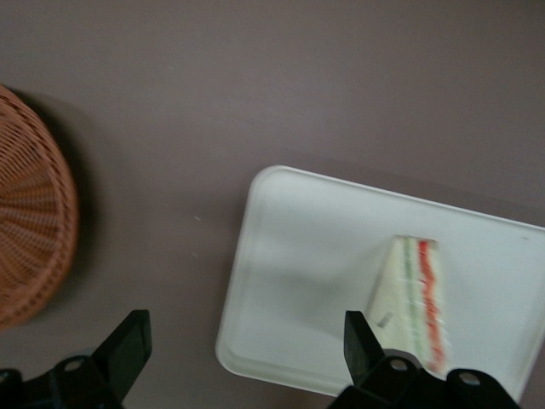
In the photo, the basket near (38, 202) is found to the left of the gripper.
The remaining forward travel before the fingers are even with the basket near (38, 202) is 8.9 in.
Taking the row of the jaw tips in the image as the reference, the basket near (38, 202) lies above it.
